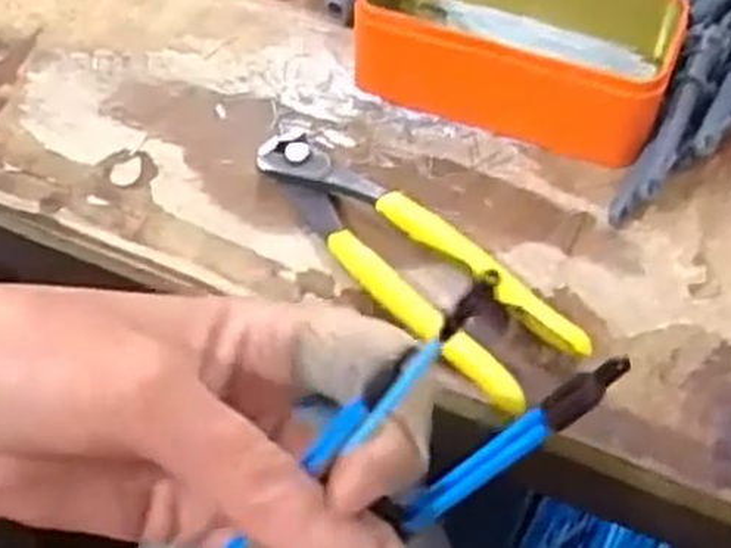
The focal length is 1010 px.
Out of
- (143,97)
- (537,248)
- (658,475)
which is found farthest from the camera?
(143,97)

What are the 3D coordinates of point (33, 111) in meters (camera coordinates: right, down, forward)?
(-0.157, -0.077, 0.476)

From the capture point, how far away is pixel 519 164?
0.46 meters

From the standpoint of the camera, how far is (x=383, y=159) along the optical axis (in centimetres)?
46.7

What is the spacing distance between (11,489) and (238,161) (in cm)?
23.5

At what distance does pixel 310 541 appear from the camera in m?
0.22

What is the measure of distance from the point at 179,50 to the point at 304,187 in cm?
11.8

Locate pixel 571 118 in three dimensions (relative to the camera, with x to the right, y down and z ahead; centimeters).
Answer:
(9.2, -7.0, 45.2)

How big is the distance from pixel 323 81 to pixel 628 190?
0.514ft

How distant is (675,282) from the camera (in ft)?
1.39

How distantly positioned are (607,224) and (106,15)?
10.92 inches

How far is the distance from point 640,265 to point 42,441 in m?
0.28

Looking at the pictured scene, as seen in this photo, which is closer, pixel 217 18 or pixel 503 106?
pixel 503 106

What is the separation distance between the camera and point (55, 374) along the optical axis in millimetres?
226

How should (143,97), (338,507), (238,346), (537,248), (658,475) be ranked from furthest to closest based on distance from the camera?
(143,97) → (537,248) → (658,475) → (238,346) → (338,507)

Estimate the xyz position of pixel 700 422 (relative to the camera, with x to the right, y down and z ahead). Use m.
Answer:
(0.126, 0.056, 0.380)

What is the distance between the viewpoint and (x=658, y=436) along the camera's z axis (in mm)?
378

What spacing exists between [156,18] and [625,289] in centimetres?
27.7

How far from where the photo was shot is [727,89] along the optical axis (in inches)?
18.49

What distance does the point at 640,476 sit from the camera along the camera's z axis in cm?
37.5

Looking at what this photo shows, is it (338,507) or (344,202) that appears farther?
(344,202)

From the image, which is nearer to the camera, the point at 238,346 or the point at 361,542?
the point at 361,542

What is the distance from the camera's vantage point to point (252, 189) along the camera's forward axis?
44.7cm
